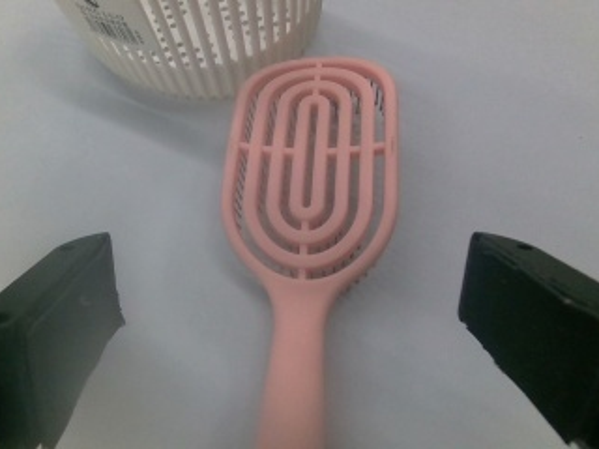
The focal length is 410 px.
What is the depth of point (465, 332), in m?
0.171
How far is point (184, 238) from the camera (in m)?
0.202
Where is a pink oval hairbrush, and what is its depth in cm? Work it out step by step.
Position in the image: (311, 163)
Endpoints: (238, 253), (380, 253)
Apparent size = 380 - 238 = 142 px
Physical size ~ 5.6 cm
Distance = focal length * physical size / apparent size = 410 * 5.6 / 142 = 16.2 cm
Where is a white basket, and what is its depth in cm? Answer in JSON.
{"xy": [184, 47], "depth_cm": 18.7}
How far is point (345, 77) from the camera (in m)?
0.186
